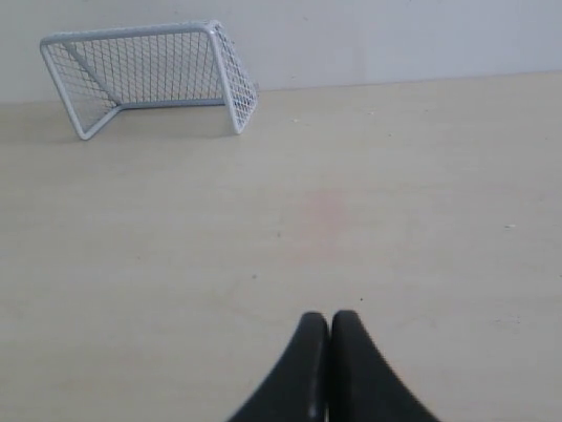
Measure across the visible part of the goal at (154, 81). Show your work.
Real size ~ 21.4 cm
Endpoints: (57, 89), (248, 75)
Size in the image = sqrt((248 - 57)**2 + (89 - 75)**2) = 192 px
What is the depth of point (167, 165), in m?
0.549
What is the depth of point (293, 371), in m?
0.088
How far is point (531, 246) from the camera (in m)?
0.384
